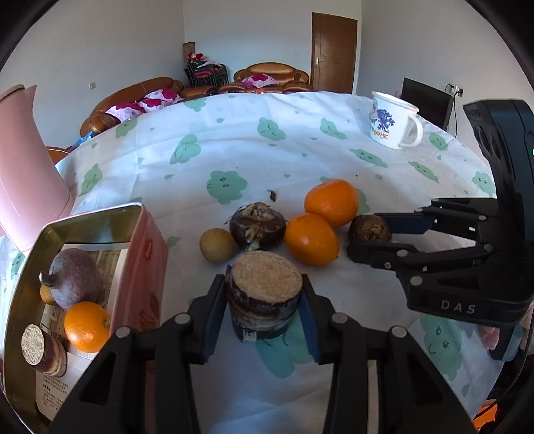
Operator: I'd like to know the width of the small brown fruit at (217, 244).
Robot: roughly 2.5 cm
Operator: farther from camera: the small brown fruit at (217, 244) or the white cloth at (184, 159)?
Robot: the white cloth
